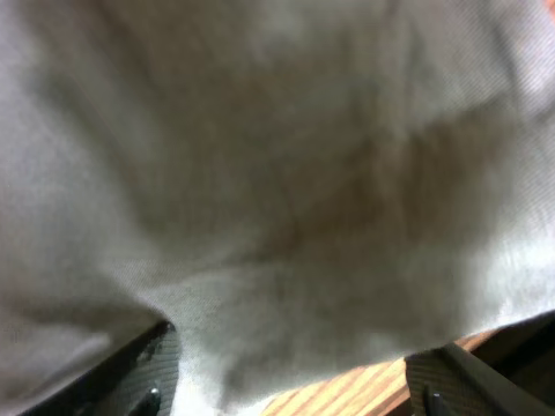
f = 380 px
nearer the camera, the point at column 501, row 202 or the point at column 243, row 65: the point at column 243, row 65
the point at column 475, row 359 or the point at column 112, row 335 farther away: the point at column 112, row 335
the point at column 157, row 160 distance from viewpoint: 7.4 cm
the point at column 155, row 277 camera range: 8.9 cm
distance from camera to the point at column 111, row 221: 7.9 cm
